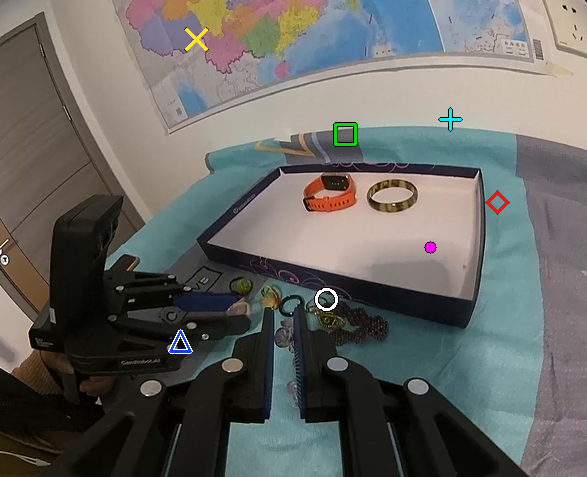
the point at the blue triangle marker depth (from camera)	16 cm
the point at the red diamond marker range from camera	22 cm
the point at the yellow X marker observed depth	43 cm
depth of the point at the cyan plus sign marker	30 cm
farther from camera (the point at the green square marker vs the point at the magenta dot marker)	the point at the green square marker
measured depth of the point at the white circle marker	21 cm
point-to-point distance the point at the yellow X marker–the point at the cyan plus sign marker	53 cm
